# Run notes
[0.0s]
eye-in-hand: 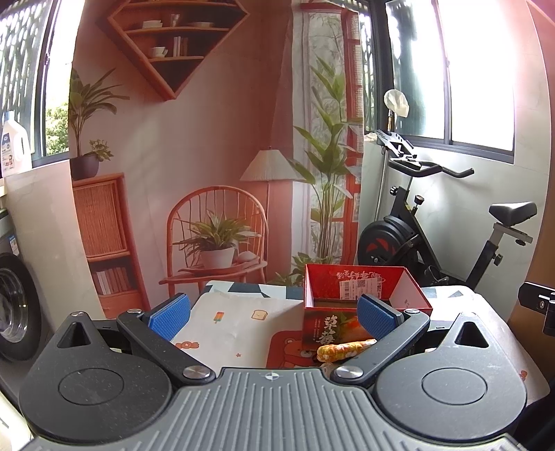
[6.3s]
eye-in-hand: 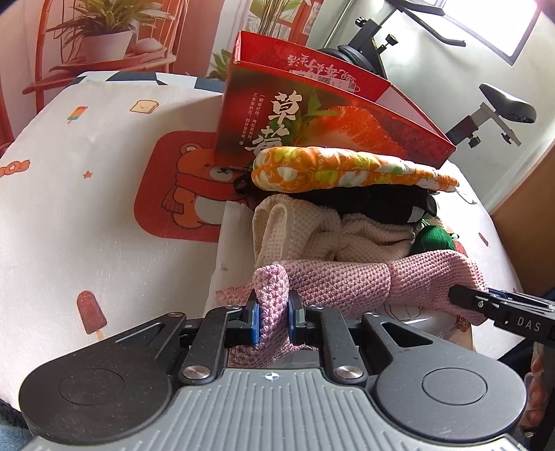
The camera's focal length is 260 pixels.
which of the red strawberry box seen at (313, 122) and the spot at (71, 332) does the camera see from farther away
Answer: I think the red strawberry box seen at (313, 122).
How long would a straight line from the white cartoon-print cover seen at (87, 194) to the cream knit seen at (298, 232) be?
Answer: Looks like 0.221 meters.
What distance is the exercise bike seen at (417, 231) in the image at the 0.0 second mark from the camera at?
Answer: It's 1.219 meters away.
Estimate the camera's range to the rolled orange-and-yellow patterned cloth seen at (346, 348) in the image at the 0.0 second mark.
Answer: It's 0.424 meters away.
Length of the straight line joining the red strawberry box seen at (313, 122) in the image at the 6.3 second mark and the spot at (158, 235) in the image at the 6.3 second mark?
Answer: Close to 0.191 meters.
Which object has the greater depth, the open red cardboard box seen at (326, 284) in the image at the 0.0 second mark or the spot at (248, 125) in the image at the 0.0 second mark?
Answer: The spot at (248, 125) in the image at the 0.0 second mark sits farther back.
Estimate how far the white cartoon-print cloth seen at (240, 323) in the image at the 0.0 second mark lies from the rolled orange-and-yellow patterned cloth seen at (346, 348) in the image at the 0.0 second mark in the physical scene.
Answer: 0.343 meters or so.
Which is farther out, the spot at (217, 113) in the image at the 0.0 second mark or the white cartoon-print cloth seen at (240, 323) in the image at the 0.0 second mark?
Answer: I think the spot at (217, 113) in the image at the 0.0 second mark.
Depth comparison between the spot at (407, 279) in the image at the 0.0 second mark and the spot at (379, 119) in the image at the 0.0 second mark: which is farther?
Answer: Farther: the spot at (379, 119) in the image at the 0.0 second mark
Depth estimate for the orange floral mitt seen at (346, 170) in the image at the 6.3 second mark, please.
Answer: Approximately 0.161 meters.
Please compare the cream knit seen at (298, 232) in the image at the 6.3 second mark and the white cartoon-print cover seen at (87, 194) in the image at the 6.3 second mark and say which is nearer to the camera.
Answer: Looks like the cream knit.
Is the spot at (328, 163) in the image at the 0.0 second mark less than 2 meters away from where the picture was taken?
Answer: Yes.
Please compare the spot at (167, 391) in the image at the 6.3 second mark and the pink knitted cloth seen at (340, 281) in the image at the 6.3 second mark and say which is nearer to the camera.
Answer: The spot at (167, 391) in the image at the 6.3 second mark is nearer.
